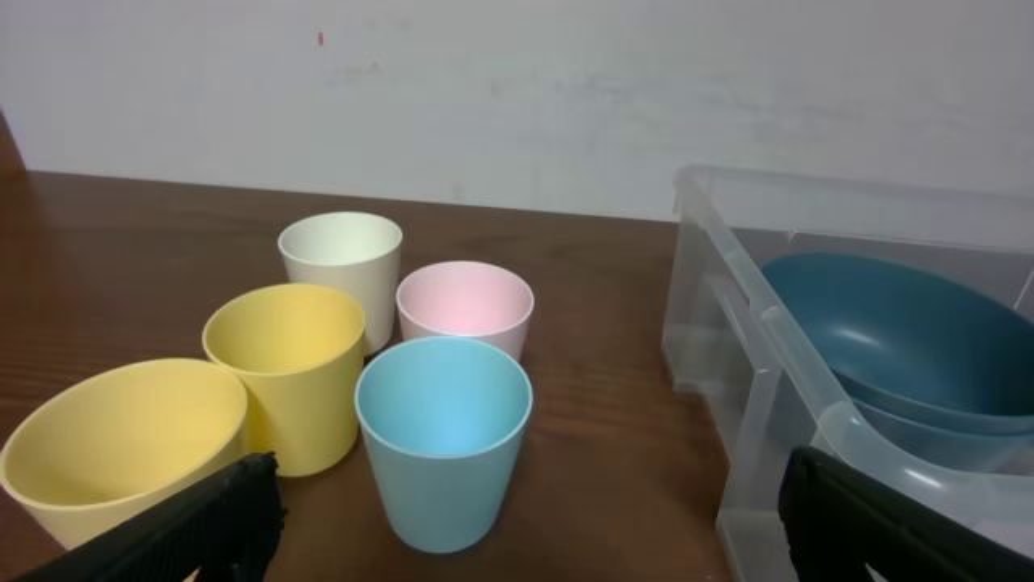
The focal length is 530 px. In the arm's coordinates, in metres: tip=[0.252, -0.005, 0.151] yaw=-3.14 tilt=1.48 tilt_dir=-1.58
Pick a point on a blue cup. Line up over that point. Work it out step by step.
Blue cup: pixel (443, 390)
Spot straight below the gripper: below the picture
Error right in the picture ≈ -0.029 m
Error up in the picture ≈ 0.147 m
Picture right, in the arm's axes = (cos(yaw), sin(yaw)) = (cos(-3.14), sin(-3.14)) = (-1.000, -0.002)
Picture up, in the arm's axes = (-sin(yaw), cos(yaw)) = (0.002, -1.000)
Move = error right × picture right + error up × picture up = -0.029 × (-1.000, -0.002) + 0.147 × (0.002, -1.000) = (0.029, -0.147) m
Goal = tip + move = (0.252, -0.005) + (0.029, -0.147) = (0.281, -0.152) m
Length of the move = √(0.029² + (-0.147)²) = 0.150 m
Lined up before moving (within 0.02 m)? 0.150 ≥ 0.02, so no
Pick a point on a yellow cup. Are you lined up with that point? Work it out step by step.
Yellow cup: pixel (281, 337)
Spot straight below the gripper: below the picture
Error right in the picture ≈ -0.131 m
Error up in the picture ≈ 0.189 m
Picture right, in the arm's axes = (cos(yaw), sin(yaw)) = (cos(-3.14), sin(-3.14)) = (-1.000, -0.002)
Picture up, in the arm's axes = (-sin(yaw), cos(yaw)) = (0.002, -1.000)
Move = error right × picture right + error up × picture up = -0.131 × (-1.000, -0.002) + 0.189 × (0.002, -1.000) = (0.131, -0.189) m
Goal = tip + move = (0.252, -0.005) + (0.131, -0.189) = (0.383, -0.194) m
Length of the move = √(0.131² + (-0.189)²) = 0.230 m
Lined up (within 0.02 m)? 0.230 ≥ 0.02, so no
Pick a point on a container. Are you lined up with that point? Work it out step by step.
Container: pixel (763, 217)
Spot straight below the gripper: below the picture
Error right in the picture ≈ 0.175 m
Error up in the picture ≈ 0.280 m
Picture right, in the arm's axes = (cos(yaw), sin(yaw)) = (cos(-3.14), sin(-3.14)) = (-1.000, -0.002)
Picture up, in the arm's axes = (-sin(yaw), cos(yaw)) = (0.002, -1.000)
Move = error right × picture right + error up × picture up = 0.175 × (-1.000, -0.002) + 0.280 × (0.002, -1.000) = (-0.174, -0.280) m
Goal = tip + move = (0.252, -0.005) + (-0.174, -0.280) = (0.078, -0.285) m
Length of the move = √((-0.174)² + (-0.280)²) = 0.330 m
Lined up (within 0.02 m)? 0.330 ≥ 0.02, so no
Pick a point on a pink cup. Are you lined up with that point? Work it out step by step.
Pink cup: pixel (461, 298)
Spot straight below the gripper: below the picture
Error right in the picture ≈ -0.030 m
Error up in the picture ≈ 0.249 m
Picture right, in the arm's axes = (cos(yaw), sin(yaw)) = (cos(-3.14), sin(-3.14)) = (-1.000, -0.002)
Picture up, in the arm's axes = (-sin(yaw), cos(yaw)) = (0.002, -1.000)
Move = error right × picture right + error up × picture up = -0.030 × (-1.000, -0.002) + 0.249 × (0.002, -1.000) = (0.030, -0.249) m
Goal = tip + move = (0.252, -0.005) + (0.030, -0.249) = (0.282, -0.254) m
Length of the move = √(0.030² + (-0.249)²) = 0.251 m
Lined up (within 0.02 m)? 0.251 ≥ 0.02, so no
